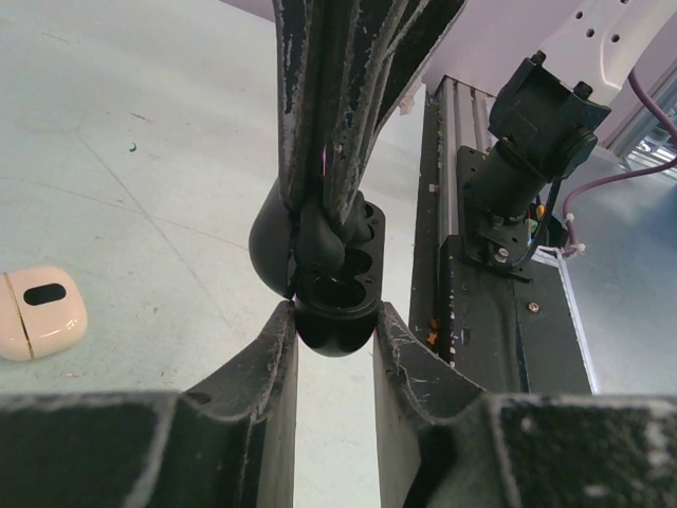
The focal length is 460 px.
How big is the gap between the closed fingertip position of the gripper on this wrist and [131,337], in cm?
17.2

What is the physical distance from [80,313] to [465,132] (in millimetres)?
494

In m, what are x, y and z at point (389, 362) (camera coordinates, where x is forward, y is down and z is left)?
(0.095, 0.023, -0.011)

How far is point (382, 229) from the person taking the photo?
0.144m

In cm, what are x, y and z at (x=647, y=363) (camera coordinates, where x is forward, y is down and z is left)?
(38.9, 9.6, -27.2)

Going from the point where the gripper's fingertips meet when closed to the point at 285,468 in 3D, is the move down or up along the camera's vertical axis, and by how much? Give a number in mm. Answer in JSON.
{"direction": "down", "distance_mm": 26}

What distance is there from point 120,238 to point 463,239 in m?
0.283

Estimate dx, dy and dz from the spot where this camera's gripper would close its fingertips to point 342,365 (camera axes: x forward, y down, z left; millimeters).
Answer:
(148, 55, -1)

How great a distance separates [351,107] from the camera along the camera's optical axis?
0.304 ft

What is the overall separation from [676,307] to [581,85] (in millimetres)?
278

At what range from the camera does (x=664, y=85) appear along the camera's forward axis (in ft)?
2.100

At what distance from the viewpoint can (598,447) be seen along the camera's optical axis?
3.2cm

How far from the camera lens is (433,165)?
519 millimetres

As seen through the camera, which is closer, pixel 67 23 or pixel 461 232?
pixel 461 232

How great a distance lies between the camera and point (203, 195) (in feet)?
1.194

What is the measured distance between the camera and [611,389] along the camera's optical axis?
35.3cm

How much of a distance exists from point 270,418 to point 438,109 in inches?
24.84

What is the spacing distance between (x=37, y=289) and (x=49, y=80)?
25.0 cm

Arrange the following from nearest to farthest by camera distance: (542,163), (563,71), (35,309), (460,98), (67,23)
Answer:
1. (35,309)
2. (563,71)
3. (542,163)
4. (67,23)
5. (460,98)

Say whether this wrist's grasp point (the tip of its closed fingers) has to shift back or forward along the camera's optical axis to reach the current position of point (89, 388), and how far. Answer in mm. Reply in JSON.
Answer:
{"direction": "forward", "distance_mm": 91}

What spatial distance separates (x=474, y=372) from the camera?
324mm

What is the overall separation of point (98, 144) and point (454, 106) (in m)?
0.463

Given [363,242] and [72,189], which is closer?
[363,242]

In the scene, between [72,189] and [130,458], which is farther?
[72,189]

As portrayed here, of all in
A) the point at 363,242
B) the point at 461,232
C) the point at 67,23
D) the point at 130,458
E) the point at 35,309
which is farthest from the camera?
the point at 67,23

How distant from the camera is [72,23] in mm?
473

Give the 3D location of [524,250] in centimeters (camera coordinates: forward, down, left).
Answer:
(42.4, -0.4, -17.5)
